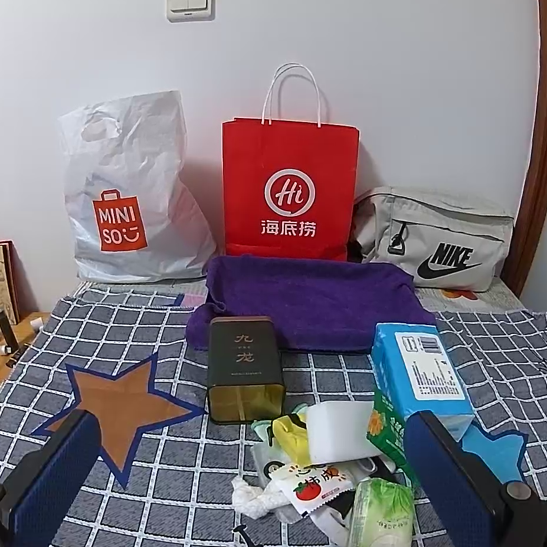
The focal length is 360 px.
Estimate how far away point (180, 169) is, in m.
0.52
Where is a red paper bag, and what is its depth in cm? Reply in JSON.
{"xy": [289, 189], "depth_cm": 58.8}
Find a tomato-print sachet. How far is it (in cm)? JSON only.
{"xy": [310, 487], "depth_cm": 28.9}
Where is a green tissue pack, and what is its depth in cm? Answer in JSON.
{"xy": [379, 518], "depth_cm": 24.9}
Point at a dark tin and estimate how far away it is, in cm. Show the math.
Location: (242, 368)
Opposite edges: (207, 370), (282, 370)
Span in the image = 282 − 207 = 75 px
True span ≈ 7.8 cm
Depth = focal length × true span ÷ span in the image = 360 × 7.8 ÷ 75 = 37.4 cm
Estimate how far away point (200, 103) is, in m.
0.61
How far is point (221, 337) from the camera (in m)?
0.42
